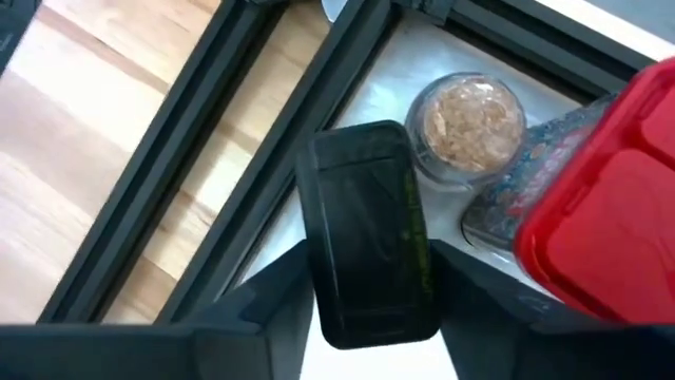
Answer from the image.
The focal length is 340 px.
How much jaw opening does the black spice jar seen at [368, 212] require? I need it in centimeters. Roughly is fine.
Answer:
3cm
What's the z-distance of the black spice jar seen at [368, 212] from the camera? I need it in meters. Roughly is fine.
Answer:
0.09m
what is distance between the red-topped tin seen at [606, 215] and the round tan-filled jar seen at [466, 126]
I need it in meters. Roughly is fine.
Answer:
0.05m
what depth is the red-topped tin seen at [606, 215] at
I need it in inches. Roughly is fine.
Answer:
3in
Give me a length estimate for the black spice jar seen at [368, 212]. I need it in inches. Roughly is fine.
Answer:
2in
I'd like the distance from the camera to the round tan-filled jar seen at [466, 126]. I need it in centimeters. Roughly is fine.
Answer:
11cm
